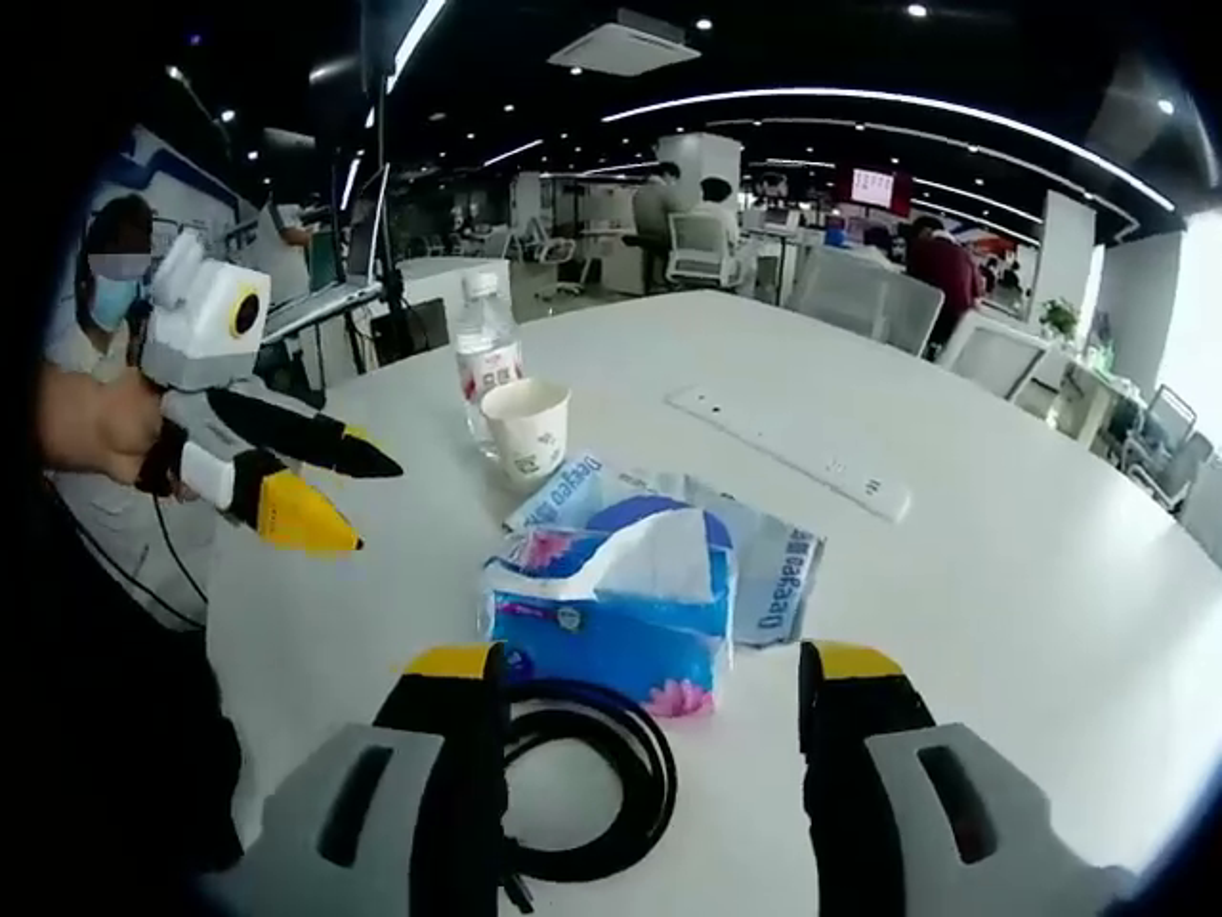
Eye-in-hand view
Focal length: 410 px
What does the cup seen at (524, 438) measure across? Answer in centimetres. ~5.9 cm
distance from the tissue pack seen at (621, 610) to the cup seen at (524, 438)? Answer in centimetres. ~16.8 cm
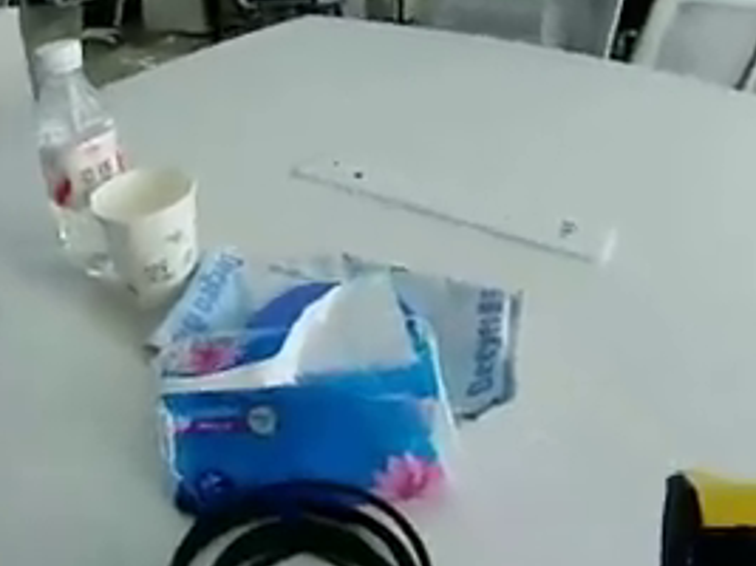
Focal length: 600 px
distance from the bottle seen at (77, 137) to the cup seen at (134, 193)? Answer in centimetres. ~5.9 cm
